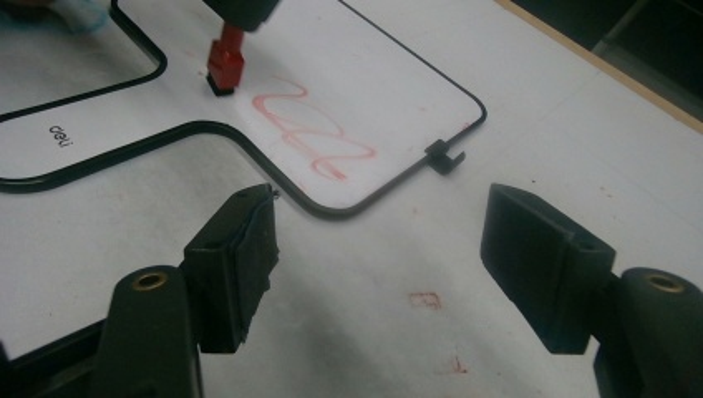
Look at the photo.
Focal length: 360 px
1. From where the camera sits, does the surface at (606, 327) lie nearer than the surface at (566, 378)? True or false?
True.
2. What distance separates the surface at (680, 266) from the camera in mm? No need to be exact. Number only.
208
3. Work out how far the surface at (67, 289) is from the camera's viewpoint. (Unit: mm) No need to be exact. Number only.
118
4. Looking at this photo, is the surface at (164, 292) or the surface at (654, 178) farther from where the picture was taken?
surface at (654, 178)
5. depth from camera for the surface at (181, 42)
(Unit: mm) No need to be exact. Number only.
205
